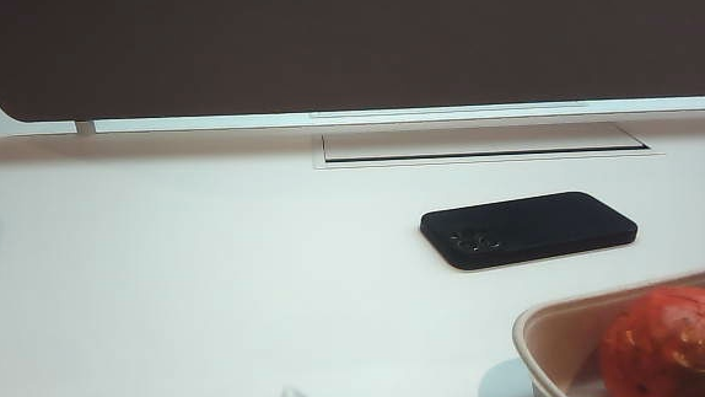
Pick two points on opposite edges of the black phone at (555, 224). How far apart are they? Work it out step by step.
Physical size ≈ 16.8 cm
Edges: (432, 243), (622, 215)
Apparent size = √((622 − 432)² + (243 − 215)²) = 192 px
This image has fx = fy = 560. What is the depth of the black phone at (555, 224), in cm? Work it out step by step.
Distance = focal length × physical size / apparent size = 560 × 16.8 / 192 = 49.0 cm
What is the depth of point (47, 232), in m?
0.501
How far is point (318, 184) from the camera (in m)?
0.579
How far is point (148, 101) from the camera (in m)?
0.709
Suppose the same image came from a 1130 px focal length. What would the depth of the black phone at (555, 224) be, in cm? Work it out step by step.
Distance = focal length × physical size / apparent size = 1130 × 16.8 / 192 = 98.9 cm
